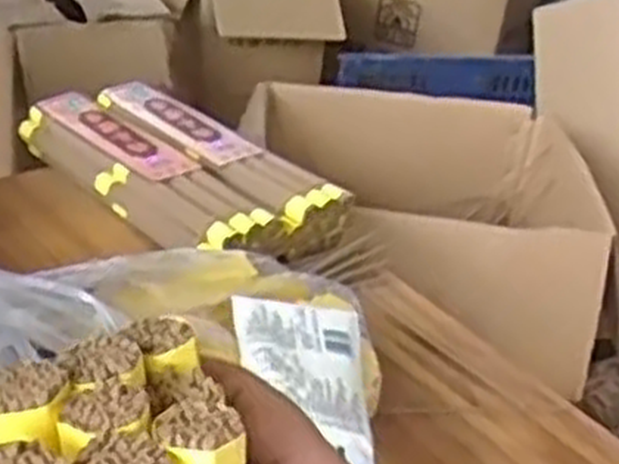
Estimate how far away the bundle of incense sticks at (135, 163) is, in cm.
96.4
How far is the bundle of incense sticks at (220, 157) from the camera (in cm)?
99.8
